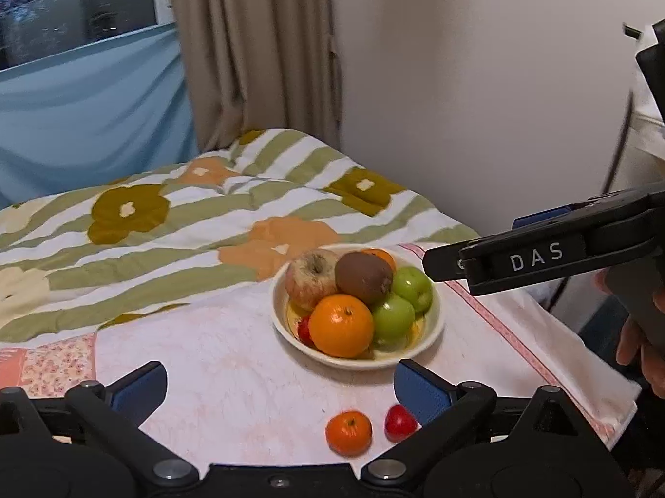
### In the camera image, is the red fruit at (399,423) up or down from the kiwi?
Down.

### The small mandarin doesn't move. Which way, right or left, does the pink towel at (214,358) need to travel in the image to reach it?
Right.

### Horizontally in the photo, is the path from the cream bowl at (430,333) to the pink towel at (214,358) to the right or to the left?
Left.

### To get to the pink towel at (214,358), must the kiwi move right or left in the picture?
Left.

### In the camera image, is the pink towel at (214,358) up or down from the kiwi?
Down.

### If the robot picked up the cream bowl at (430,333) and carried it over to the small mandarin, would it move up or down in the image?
Down.

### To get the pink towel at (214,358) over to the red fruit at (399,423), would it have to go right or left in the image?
Right.

